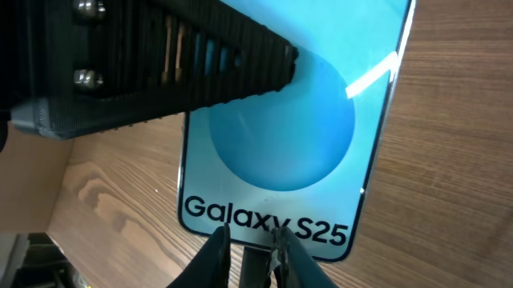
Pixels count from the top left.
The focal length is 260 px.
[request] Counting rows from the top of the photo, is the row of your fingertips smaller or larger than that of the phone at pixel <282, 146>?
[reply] larger
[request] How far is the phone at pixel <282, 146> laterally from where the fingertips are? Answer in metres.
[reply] 0.010 m to the right
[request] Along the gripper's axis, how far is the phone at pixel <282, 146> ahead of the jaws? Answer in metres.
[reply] 0.012 m
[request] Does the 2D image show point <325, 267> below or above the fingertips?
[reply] below
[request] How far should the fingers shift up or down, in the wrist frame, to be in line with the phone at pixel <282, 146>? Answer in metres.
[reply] 0.031 m up
